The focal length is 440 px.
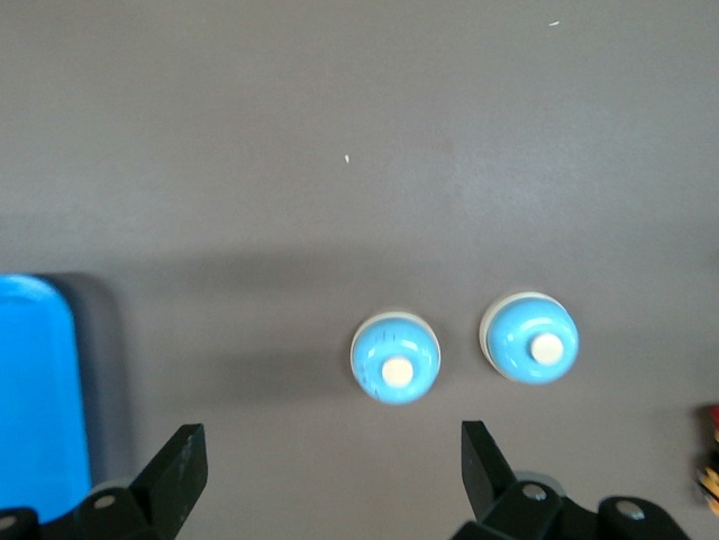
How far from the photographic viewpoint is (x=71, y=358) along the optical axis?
296mm

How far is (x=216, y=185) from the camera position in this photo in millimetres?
312

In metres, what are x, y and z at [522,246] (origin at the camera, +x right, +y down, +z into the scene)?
(0.114, -0.018, 0.308)

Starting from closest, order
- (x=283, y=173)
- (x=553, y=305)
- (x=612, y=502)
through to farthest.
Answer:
(x=612, y=502), (x=553, y=305), (x=283, y=173)

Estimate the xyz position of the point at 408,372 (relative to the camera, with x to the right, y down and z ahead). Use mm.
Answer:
(29, 64, 275)

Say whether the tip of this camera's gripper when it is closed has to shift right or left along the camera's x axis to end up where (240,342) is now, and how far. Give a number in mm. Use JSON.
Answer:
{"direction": "left", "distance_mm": 79}

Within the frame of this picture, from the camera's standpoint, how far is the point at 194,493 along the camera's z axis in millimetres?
139

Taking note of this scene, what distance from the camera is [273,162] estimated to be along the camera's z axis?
309 mm

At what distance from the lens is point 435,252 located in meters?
0.311

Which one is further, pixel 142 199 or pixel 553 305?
pixel 142 199

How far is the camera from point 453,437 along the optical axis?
32.4 centimetres

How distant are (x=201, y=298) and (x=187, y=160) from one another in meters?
0.101

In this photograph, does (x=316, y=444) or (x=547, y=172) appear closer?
(x=547, y=172)

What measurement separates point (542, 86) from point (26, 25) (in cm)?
36.4

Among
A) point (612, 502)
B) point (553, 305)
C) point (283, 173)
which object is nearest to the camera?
point (612, 502)

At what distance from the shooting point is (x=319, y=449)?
329mm

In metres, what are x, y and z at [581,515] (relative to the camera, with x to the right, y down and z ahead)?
(0.052, 0.058, 0.103)

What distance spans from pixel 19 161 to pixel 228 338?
200 millimetres

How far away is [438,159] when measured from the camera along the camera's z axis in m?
0.304

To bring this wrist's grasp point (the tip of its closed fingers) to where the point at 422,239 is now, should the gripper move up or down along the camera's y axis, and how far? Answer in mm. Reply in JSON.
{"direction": "up", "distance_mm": 83}

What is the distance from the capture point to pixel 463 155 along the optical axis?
0.303 m

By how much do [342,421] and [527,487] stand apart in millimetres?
235

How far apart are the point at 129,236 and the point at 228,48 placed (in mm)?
152

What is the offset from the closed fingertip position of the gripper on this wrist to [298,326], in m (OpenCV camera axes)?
(-0.036, -0.019, 0.157)

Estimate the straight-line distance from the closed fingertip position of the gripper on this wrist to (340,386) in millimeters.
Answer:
162

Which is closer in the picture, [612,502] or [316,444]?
[612,502]

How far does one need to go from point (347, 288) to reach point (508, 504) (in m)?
0.224
